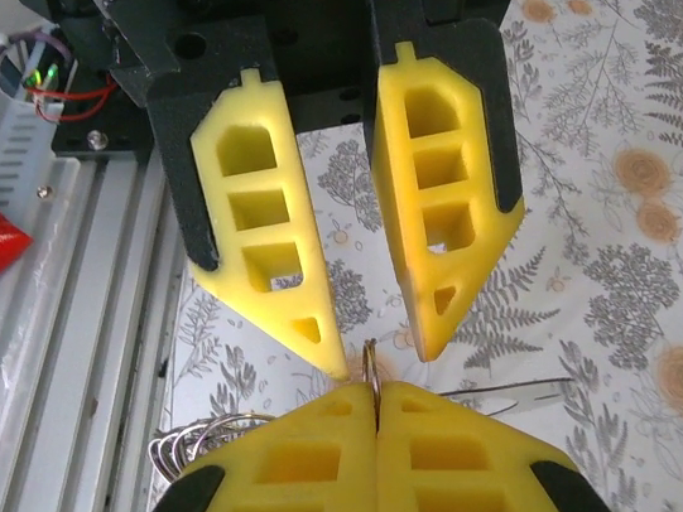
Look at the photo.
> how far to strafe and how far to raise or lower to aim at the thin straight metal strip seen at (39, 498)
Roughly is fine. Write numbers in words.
left eighteen centimetres and down seventeen centimetres
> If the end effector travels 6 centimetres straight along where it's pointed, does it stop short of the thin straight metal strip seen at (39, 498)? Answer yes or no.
yes
